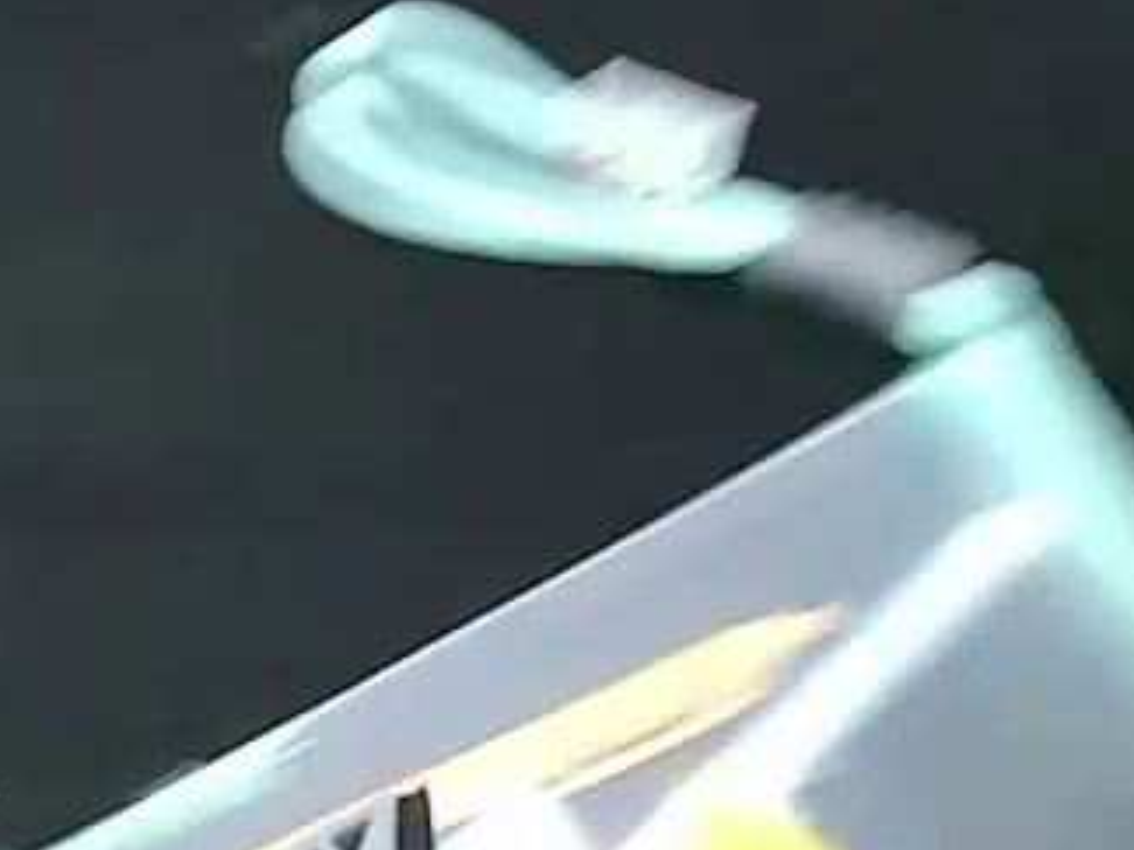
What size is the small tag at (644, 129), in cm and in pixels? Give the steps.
Real span ≈ 3.3 cm
Edge pixels: (575, 105), (740, 163)
Apparent span = √((740 − 575)² + (163 − 105)²) = 175 px
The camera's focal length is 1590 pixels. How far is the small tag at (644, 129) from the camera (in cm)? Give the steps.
Distance from the camera = focal length × real span / apparent span = 1590 × 3.3 / 175 = 30.0 cm
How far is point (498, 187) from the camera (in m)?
0.297
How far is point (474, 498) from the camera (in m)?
0.282
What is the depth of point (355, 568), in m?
0.279
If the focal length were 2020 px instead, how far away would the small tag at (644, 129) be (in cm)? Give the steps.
Distance from the camera = focal length × real span / apparent span = 2020 × 3.3 / 175 = 38.1 cm
